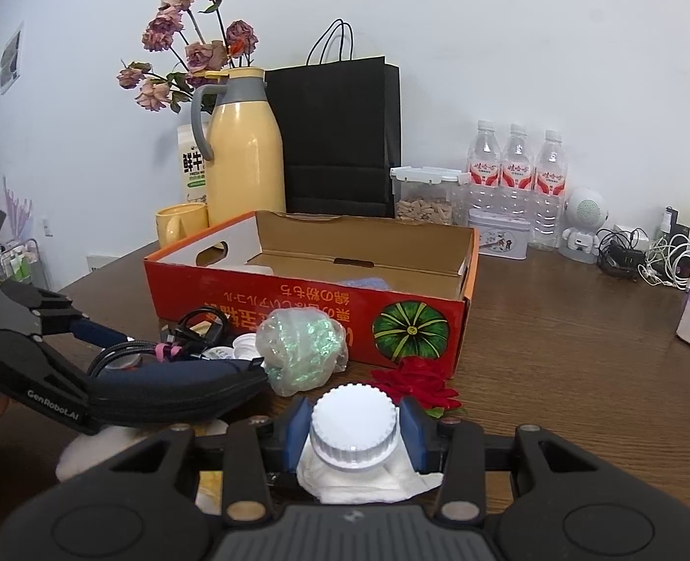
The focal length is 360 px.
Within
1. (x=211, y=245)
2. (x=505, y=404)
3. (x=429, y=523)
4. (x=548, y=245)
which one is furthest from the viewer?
(x=548, y=245)

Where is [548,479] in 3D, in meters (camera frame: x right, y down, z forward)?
(0.042, 0.039, 0.057)

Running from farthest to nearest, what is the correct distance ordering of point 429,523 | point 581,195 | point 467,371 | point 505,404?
point 581,195 → point 467,371 → point 505,404 → point 429,523

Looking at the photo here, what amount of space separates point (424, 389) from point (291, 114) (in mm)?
593

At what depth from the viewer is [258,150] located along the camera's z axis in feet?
1.822

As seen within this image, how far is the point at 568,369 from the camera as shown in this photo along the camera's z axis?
281mm

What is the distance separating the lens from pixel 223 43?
1.788 feet

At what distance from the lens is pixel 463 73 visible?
0.594 metres

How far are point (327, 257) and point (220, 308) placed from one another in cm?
23.0

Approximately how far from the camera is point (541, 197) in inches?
22.82

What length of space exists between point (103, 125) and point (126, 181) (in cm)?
24.6

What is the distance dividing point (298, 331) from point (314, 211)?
18.38 inches

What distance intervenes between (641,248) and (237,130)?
0.743 meters

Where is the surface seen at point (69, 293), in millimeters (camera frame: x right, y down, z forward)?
(-448, 9, 468)

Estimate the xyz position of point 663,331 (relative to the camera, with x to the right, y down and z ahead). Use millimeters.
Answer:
(410, 53, 332)

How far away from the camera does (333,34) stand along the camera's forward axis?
0.645 meters

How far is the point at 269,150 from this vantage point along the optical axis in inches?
22.44

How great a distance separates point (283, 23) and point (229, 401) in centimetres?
81.3

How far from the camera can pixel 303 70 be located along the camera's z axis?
60.4cm

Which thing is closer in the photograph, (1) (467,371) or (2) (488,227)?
(1) (467,371)

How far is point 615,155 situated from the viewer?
532 mm

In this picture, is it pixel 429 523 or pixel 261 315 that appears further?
pixel 261 315

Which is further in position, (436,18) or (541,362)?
(436,18)
